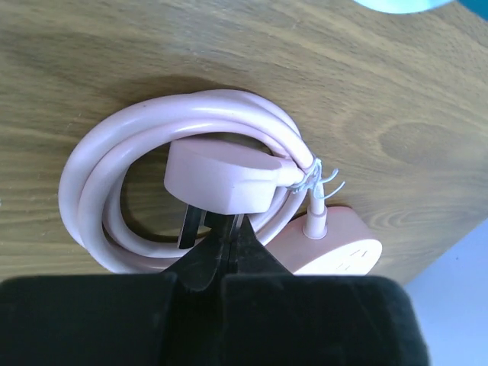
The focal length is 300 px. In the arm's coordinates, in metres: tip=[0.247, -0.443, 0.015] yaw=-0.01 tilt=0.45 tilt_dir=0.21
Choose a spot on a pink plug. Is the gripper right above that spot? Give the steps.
Pink plug: pixel (221, 179)
Spot straight below the gripper: (231, 214)
Gap right in the picture ~ -0.013 m
Gap up in the picture ~ 0.055 m
Picture right, in the arm's axes = (cos(yaw), sin(yaw)) = (cos(-0.01), sin(-0.01)) = (1.000, -0.010)
Picture up, in the arm's axes = (-sin(yaw), cos(yaw)) = (0.010, 1.000)
Move = gap right * picture right + gap up * picture up = -0.013 * (1.000, -0.010) + 0.055 * (0.010, 1.000) = (-0.012, 0.055) m
Target = tip + move = (0.247, -0.443) + (-0.012, 0.055) = (0.235, -0.388) m
Distance to move = sqrt((-0.012)**2 + 0.055**2) = 0.056 m
Lined up (within 0.02 m)? 0.056 >= 0.02, so no
